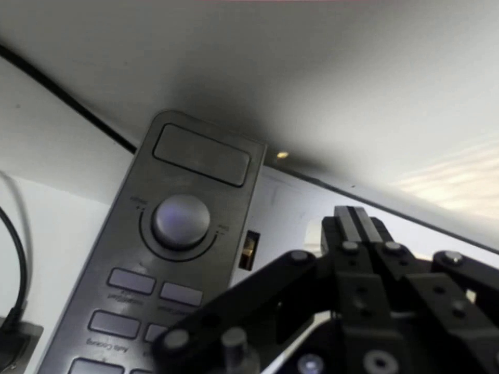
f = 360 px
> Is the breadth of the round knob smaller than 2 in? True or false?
True.
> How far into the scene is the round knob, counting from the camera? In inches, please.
It's roughly 8 in from the lens.
